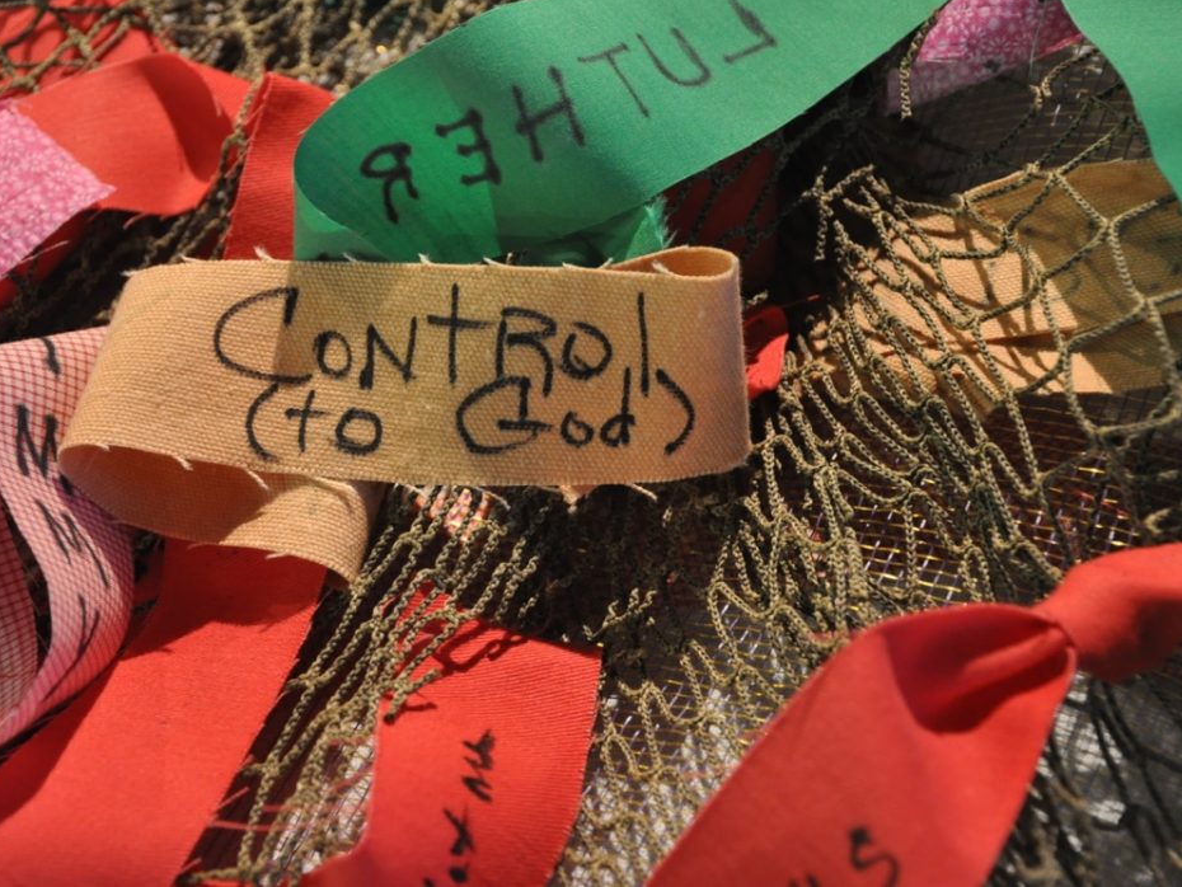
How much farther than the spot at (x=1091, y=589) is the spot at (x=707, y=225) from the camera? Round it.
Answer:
The gap is 9 centimeters.
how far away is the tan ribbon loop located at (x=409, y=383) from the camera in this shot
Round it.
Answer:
About 33 centimeters.
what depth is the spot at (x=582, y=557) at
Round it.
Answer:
Roughly 36 centimeters.
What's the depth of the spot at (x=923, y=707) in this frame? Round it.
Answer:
About 29 centimeters from the camera.
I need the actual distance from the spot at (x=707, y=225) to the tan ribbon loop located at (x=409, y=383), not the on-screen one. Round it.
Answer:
It comes to 9 centimeters.
